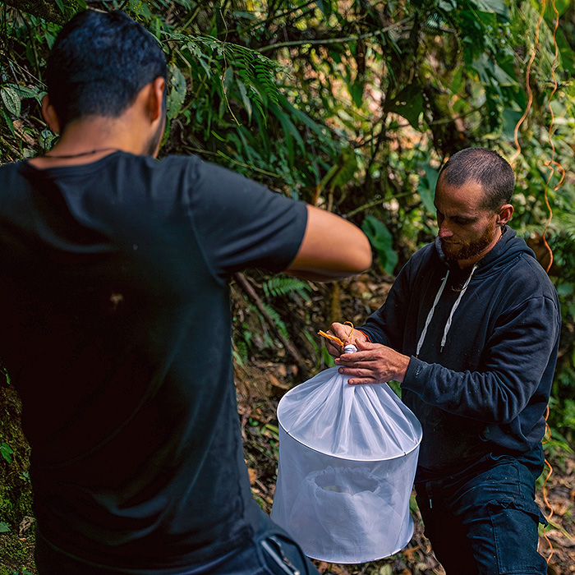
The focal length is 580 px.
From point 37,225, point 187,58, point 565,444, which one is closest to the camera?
point 37,225

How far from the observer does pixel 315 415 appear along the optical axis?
2059 millimetres

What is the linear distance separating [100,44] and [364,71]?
3504 mm

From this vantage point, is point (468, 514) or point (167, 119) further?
point (167, 119)

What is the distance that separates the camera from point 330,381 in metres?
2.12

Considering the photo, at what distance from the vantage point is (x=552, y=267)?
506cm

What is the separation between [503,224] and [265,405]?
84.5 inches

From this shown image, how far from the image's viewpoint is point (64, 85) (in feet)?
4.06

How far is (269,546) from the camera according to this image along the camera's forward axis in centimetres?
138

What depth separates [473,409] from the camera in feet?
6.99

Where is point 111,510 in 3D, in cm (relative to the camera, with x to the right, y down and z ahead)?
(-40, 50, 129)

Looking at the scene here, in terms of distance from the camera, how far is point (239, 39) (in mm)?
3812

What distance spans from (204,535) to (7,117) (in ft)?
6.47

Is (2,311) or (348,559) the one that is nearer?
(2,311)

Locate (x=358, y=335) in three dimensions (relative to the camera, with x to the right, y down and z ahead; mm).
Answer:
(290, 196, 2354)

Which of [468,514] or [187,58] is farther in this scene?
[187,58]

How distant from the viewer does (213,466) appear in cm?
135

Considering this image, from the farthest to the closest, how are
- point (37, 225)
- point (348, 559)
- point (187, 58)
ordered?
point (187, 58)
point (348, 559)
point (37, 225)

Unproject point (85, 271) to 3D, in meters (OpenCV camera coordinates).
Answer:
(-0.41, -0.03, 1.17)

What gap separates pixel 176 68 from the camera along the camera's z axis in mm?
2844

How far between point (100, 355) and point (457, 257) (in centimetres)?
163

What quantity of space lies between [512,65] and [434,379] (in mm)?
3353

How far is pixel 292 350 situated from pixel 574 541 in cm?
230
